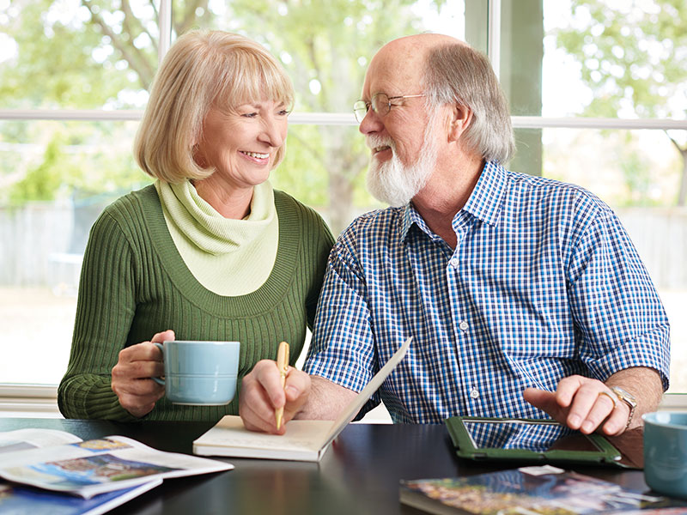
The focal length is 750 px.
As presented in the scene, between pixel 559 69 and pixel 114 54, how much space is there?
5.26 ft

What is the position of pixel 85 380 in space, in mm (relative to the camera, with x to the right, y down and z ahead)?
(-544, 260, 1577)

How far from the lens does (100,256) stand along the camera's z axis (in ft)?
5.61

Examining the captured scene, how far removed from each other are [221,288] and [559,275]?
2.52 ft

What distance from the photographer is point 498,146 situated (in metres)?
1.85

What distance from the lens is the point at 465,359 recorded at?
1.66 m

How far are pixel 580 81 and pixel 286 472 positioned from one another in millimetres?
2070

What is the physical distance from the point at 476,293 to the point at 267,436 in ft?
2.21

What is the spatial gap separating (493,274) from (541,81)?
1191mm

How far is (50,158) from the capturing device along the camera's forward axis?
269cm

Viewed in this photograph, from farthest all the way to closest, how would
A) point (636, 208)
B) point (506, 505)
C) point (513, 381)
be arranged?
point (636, 208)
point (513, 381)
point (506, 505)

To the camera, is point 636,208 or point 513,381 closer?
point 513,381

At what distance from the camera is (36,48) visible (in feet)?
9.02

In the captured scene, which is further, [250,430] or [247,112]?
[247,112]

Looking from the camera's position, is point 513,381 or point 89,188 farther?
point 89,188

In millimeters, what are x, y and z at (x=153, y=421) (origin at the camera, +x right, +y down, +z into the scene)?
(-334, 288, 1312)

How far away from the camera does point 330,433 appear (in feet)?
3.65

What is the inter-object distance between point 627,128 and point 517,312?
1.26m

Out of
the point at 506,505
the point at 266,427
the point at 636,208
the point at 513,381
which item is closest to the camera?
the point at 506,505

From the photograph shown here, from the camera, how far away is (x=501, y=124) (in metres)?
1.87

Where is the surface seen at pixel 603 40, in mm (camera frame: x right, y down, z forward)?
(930, -776, 2678)

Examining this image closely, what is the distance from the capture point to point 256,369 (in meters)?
1.27

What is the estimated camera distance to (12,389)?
106 inches
